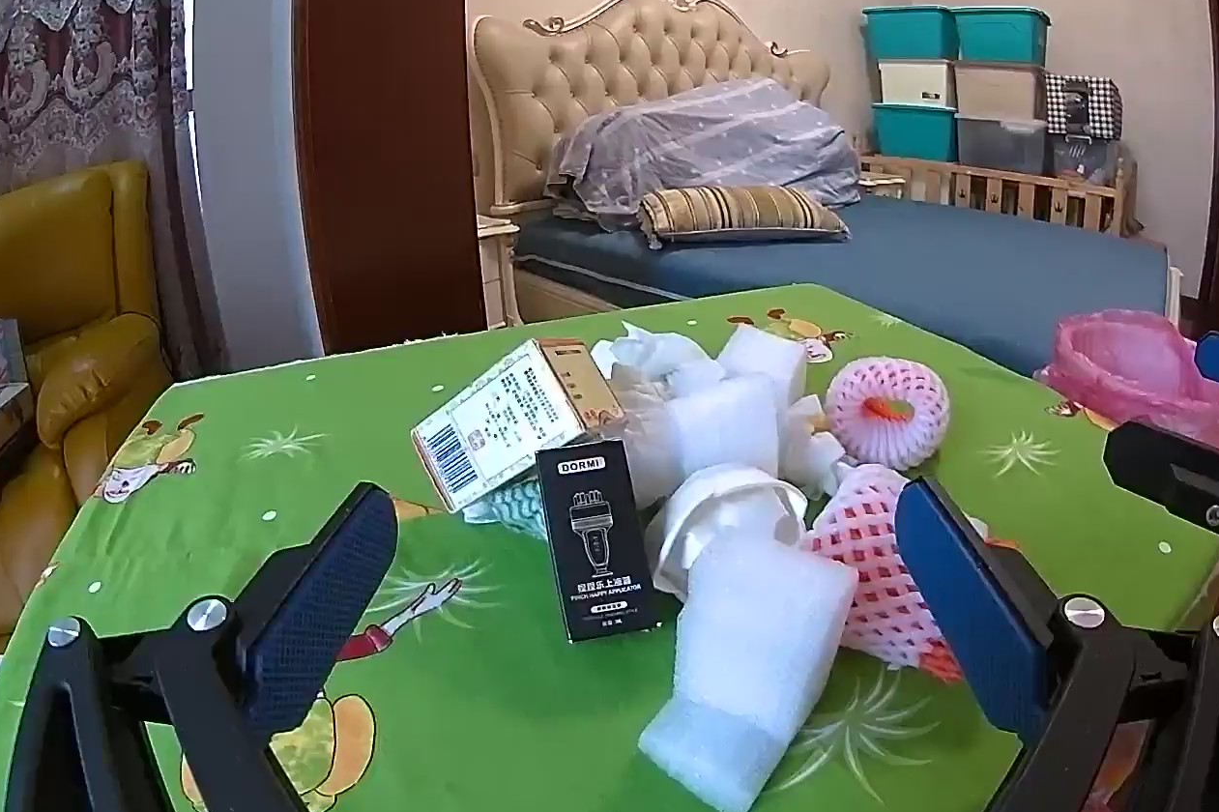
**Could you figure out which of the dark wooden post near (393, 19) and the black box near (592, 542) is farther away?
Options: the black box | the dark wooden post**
the dark wooden post

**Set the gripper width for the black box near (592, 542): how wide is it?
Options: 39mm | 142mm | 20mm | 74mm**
39mm

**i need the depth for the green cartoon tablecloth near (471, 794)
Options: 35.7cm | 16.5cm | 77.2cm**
16.5cm

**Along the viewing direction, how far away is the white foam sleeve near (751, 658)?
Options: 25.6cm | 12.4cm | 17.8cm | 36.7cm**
17.8cm

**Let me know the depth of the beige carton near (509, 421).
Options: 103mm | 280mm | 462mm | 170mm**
280mm

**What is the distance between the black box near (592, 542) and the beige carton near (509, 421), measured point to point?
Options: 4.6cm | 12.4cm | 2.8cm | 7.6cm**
7.6cm

